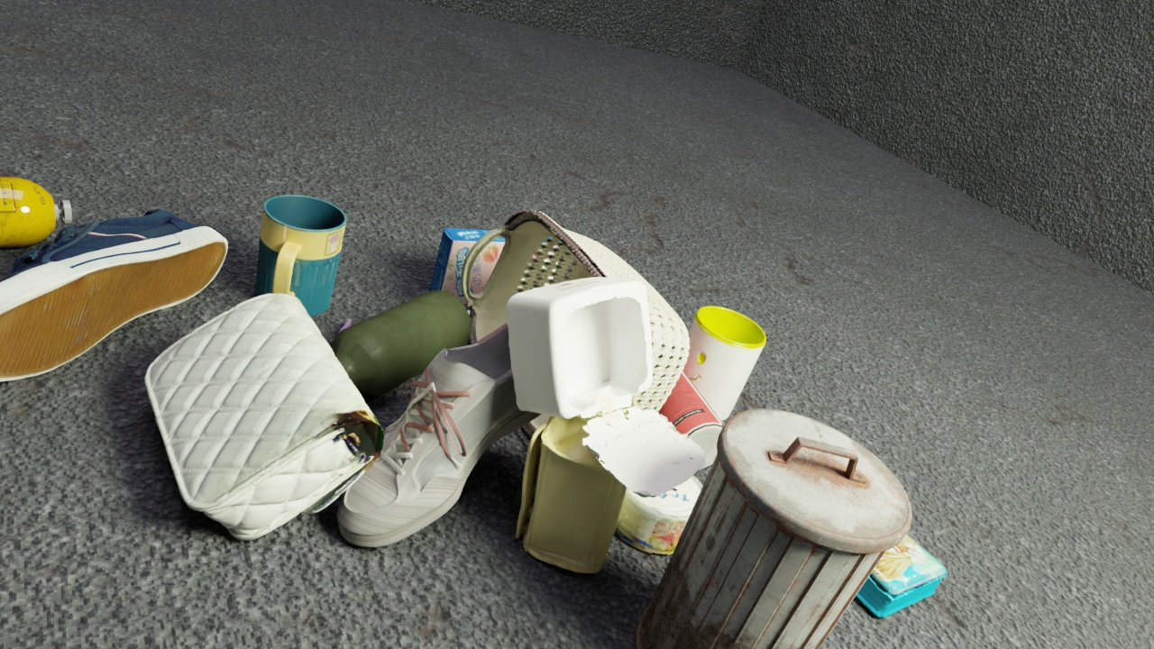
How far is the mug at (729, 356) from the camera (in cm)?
93.6
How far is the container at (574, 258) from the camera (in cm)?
83.9
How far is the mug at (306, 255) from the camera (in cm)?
85.7
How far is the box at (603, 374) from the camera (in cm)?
63.4
